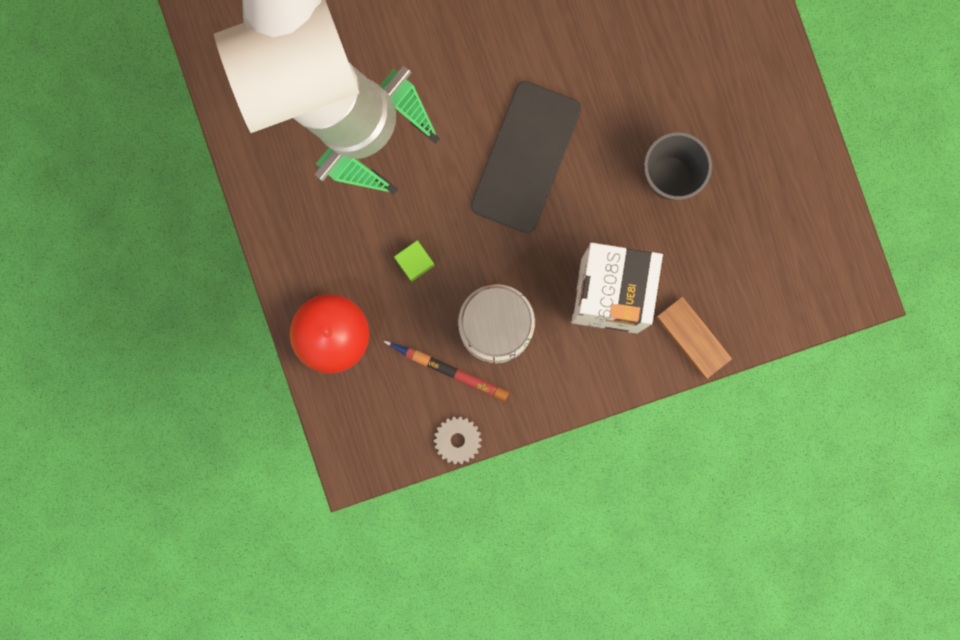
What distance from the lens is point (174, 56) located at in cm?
298.3

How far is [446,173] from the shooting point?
2338 millimetres

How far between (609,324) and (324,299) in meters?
0.299

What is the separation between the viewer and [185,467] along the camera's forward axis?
9.688 feet

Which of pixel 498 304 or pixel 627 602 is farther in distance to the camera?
pixel 627 602

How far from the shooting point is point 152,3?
117.59 inches

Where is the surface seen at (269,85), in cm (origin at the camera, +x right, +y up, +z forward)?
(-17.6, 19.6, 181.4)

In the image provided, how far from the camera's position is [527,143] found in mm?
2332

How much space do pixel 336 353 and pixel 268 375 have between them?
28.22 inches

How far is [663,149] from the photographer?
7.514ft

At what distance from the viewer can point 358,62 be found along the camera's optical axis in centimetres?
234.5

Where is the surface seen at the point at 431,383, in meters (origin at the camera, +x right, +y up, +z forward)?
(-0.052, -0.068, 2.327)

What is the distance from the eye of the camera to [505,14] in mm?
2348

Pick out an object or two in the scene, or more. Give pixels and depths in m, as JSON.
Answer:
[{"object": "cup", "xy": [677, 166], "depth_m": 2.335}, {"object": "block", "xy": [693, 338], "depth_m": 2.302}]

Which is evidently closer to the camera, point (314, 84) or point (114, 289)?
point (314, 84)

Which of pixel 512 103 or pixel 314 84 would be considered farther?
pixel 512 103

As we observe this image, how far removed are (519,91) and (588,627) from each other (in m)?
0.904

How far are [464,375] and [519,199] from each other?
19.8 cm
